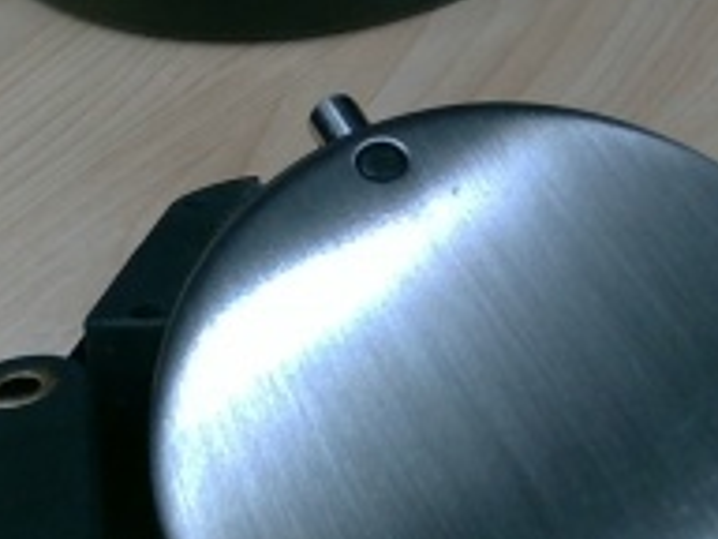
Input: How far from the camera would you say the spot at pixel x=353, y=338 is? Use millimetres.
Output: Somewhere near 73mm.
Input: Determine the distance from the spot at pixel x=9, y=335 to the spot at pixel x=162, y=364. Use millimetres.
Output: The distance is about 139mm.
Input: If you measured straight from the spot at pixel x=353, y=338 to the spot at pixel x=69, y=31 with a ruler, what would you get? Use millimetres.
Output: Around 210mm, point to point.
